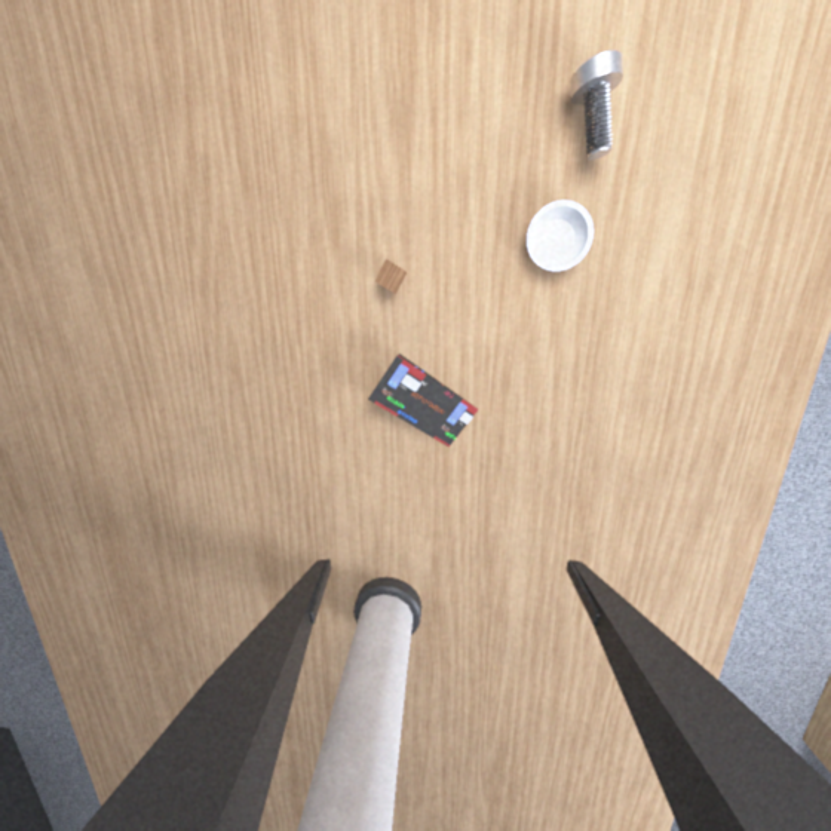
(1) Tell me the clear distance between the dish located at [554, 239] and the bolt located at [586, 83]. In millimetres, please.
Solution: 34 mm
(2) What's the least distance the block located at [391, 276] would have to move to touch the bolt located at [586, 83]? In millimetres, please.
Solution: 183 mm
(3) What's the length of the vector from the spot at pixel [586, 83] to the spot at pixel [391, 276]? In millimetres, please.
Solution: 216 mm
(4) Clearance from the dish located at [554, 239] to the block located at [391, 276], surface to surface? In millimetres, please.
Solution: 118 mm
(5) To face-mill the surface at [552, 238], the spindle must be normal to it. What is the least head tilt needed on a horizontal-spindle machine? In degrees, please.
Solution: 90 degrees
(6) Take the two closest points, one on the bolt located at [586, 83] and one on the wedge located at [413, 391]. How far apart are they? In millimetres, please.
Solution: 237 mm
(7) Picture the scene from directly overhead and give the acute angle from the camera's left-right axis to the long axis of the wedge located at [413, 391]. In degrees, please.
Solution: 35 degrees
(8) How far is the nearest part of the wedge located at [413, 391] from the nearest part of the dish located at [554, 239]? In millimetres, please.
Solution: 148 mm
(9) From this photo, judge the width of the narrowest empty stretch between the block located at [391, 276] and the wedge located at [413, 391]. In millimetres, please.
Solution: 61 mm
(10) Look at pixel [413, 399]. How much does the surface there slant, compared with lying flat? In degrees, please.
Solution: 13 degrees
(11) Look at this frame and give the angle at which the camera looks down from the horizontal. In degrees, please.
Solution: 74 degrees
